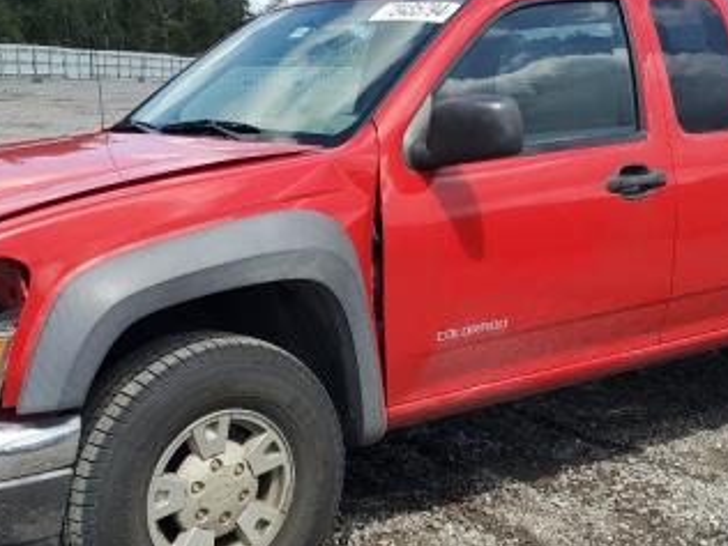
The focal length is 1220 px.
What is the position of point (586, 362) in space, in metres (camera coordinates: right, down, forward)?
(0.76, 0.31, 4.14)

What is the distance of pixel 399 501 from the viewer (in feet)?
14.2

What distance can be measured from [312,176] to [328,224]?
145 mm

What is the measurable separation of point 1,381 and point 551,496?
2.17 m

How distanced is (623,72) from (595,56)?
0.13 metres

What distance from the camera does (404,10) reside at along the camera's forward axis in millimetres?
4065

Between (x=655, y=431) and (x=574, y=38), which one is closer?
(x=574, y=38)

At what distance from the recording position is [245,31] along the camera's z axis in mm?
4767

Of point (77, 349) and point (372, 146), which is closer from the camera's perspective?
point (77, 349)

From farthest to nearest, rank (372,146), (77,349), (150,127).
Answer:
1. (150,127)
2. (372,146)
3. (77,349)

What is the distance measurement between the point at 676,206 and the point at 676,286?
298 mm

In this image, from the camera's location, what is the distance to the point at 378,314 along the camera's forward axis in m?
3.56

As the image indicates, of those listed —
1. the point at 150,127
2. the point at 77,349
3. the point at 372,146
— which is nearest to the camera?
the point at 77,349

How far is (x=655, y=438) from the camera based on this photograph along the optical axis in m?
4.99

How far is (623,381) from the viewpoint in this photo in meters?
5.77

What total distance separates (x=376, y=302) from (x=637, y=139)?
1226 mm

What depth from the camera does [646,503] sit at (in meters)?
4.29

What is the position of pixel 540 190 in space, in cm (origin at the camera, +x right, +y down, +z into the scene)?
(56, -26, 385)

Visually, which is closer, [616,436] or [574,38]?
[574,38]

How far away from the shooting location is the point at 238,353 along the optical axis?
3.23m

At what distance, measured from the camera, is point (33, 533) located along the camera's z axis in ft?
9.77

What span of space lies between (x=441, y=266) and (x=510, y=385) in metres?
0.55

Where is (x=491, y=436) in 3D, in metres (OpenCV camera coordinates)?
(0.53, 0.67, 4.97)
